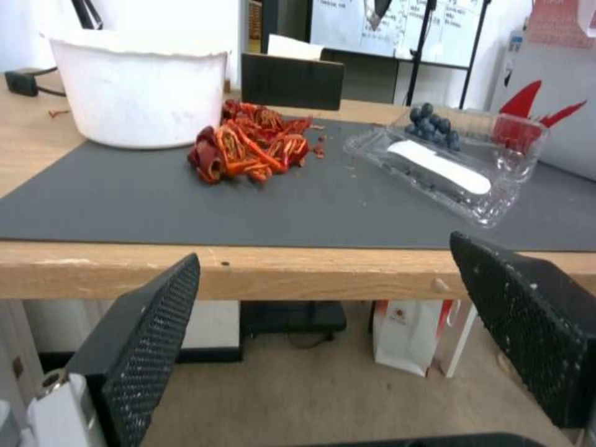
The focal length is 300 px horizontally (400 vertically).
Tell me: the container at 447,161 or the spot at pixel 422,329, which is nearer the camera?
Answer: container at 447,161
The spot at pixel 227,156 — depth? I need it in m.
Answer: 0.352
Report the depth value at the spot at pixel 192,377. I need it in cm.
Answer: 107.7
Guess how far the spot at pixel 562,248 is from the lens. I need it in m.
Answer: 0.289
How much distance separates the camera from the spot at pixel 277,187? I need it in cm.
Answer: 32.9
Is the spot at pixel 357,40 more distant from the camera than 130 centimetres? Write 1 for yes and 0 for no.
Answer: 1
